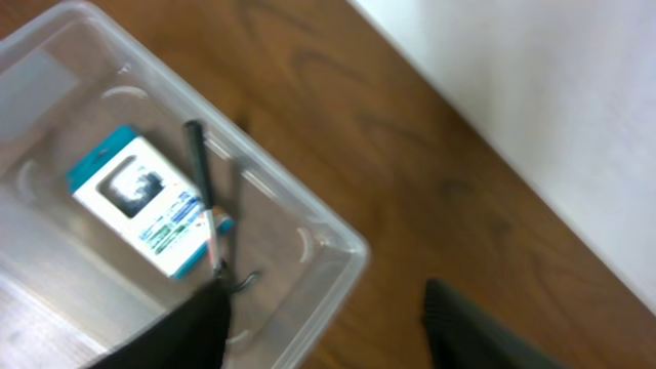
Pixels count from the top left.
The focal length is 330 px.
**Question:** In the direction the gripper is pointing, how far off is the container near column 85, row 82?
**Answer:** 275 millimeters

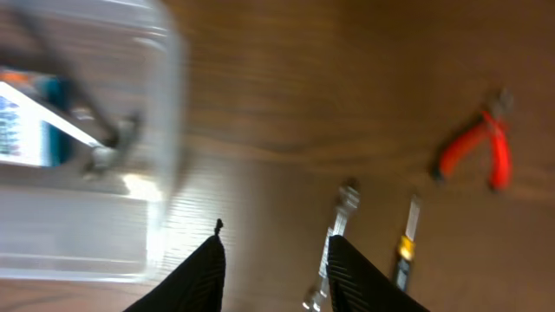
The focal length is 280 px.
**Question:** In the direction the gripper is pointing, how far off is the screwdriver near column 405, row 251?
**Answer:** 168 millimeters

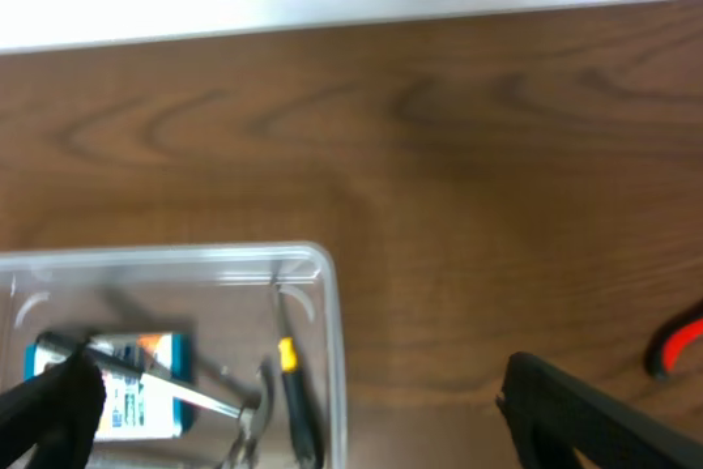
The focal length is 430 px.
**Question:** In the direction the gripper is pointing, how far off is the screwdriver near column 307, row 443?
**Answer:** 156 millimeters

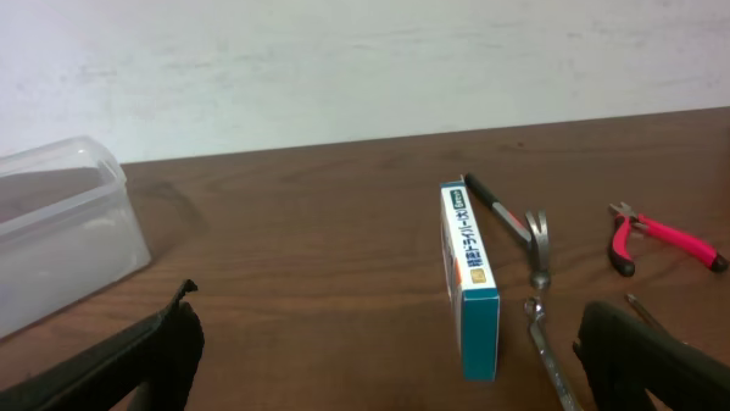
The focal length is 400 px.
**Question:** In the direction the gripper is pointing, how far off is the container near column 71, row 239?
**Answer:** 213 millimeters

